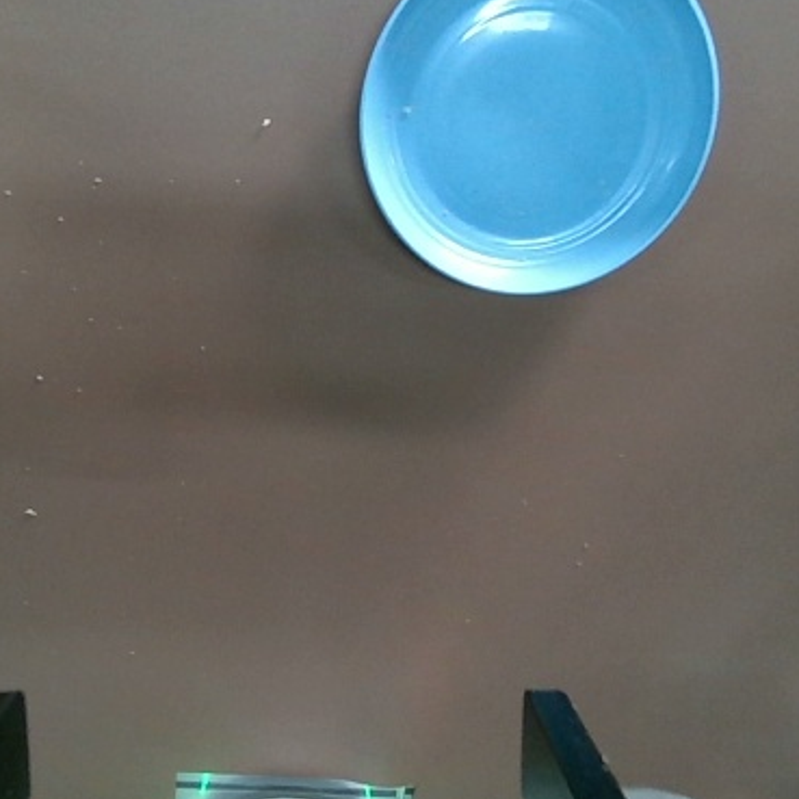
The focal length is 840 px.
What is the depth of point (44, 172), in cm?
48.4
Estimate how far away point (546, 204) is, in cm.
49.5
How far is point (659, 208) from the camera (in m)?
0.48
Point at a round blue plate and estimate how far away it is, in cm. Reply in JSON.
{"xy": [538, 115], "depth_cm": 47.7}
